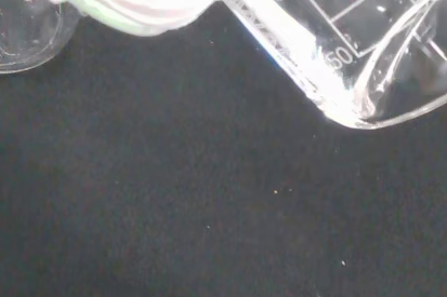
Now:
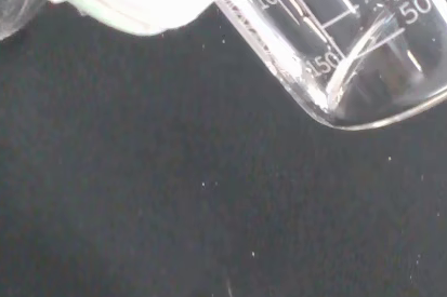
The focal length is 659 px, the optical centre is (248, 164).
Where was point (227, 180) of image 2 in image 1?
[302, 185]
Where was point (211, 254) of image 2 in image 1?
[294, 266]
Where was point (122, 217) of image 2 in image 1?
[189, 234]
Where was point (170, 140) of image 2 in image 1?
[232, 149]
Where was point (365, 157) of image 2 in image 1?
out of view
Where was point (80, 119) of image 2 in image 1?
[133, 135]
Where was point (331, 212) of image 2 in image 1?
[428, 209]
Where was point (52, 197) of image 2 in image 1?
[111, 218]
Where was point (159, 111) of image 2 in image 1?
[217, 120]
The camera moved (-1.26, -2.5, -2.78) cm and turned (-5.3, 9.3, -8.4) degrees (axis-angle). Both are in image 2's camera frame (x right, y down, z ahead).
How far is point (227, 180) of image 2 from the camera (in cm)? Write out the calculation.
Match in image 1: (302, 185)
Lens distortion: small
Without the rotation = (302, 185) rotated by (5.3, -9.3, 8.4) degrees = (196, 124)
Disparity in y = 124 - 180 = -56 px
Pixels from centre = 124 - 164 = -40 px
Depth = (focal length × move down - pixels from centre × move ahead) / disparity = (659 × (-2.5) - (-40) × (-2.78)) / (-56) = (-1647.5 - 111.2) / (-56) = -1758.7 / (-56) = 31.4 cm
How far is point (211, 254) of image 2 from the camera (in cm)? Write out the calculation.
Match in image 1: (294, 266)
Lens distortion: small
Without the rotation = (294, 266) rotated by (5.3, -9.3, 8.4) degrees = (176, 202)
Disparity in y = 202 - 254 = -52 px
Pixels from centre = 202 - 164 = 38 px
Depth = (focal length × move down - pixels from centre × move ahead) / disparity = (659 × (-2.5) - 38 × (-2.78)) / (-52) = (-1647.5 - (-105.64)) / (-52) = -1541.86 / (-52) = 29.7 cm
